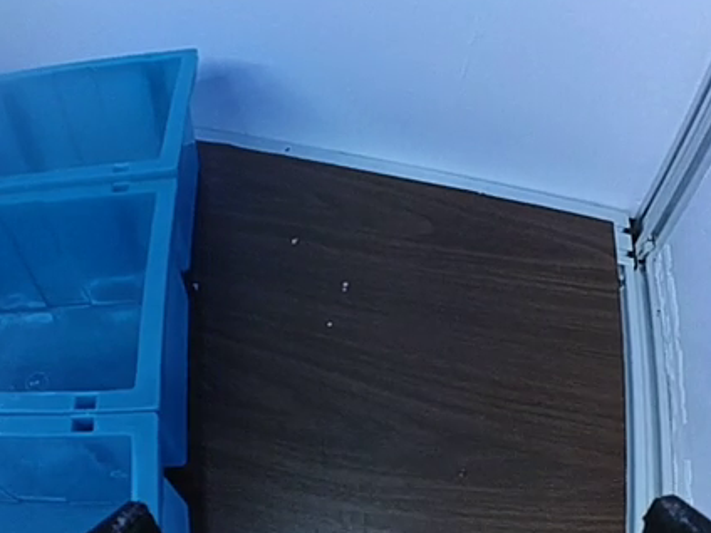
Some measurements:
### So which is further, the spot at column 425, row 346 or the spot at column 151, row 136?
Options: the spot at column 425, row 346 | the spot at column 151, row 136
the spot at column 151, row 136

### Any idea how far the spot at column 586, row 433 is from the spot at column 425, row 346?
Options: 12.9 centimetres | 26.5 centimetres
12.9 centimetres

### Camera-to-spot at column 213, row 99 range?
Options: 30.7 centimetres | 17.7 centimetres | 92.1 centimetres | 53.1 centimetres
53.1 centimetres

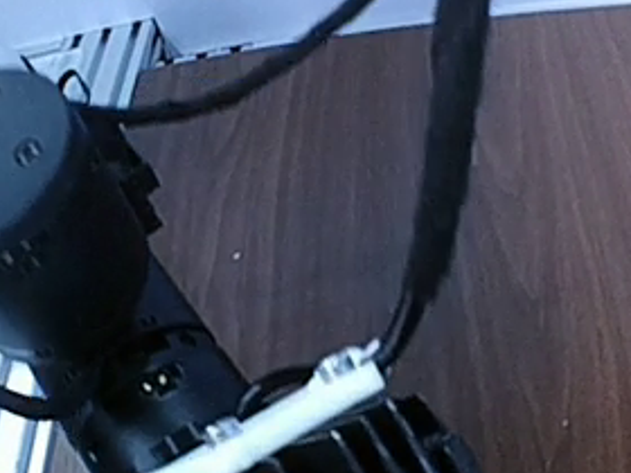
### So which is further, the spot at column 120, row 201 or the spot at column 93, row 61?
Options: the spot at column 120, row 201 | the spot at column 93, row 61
the spot at column 93, row 61

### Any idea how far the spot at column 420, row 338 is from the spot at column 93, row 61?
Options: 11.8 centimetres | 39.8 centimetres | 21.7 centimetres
39.8 centimetres

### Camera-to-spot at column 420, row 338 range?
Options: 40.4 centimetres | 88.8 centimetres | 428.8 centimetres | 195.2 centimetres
40.4 centimetres

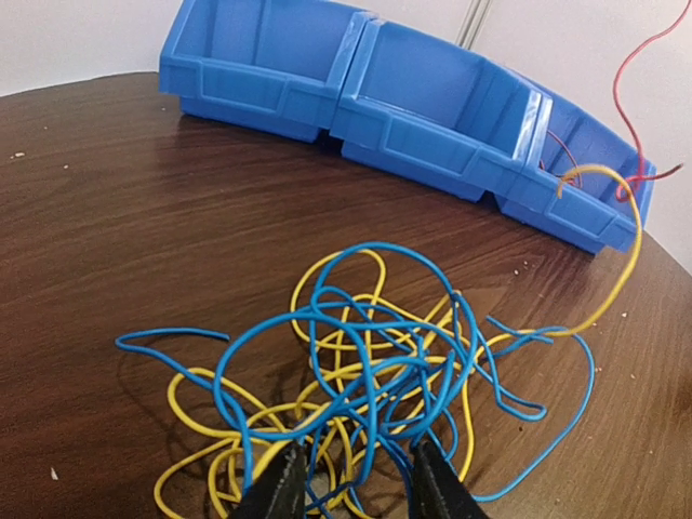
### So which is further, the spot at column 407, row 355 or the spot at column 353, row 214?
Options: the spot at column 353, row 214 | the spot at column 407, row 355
the spot at column 353, row 214

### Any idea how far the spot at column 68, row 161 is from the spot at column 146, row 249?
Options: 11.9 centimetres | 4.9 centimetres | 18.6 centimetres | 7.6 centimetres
11.9 centimetres

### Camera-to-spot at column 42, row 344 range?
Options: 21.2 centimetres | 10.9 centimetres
10.9 centimetres

